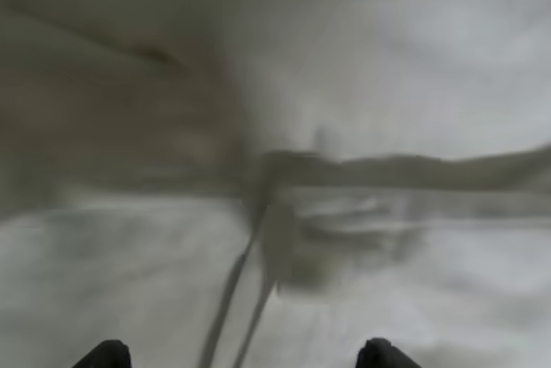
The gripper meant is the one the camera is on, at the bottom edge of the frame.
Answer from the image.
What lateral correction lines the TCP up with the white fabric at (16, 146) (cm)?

That's 5.5 cm to the left.

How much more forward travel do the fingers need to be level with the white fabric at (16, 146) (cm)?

It's 4.3 cm.

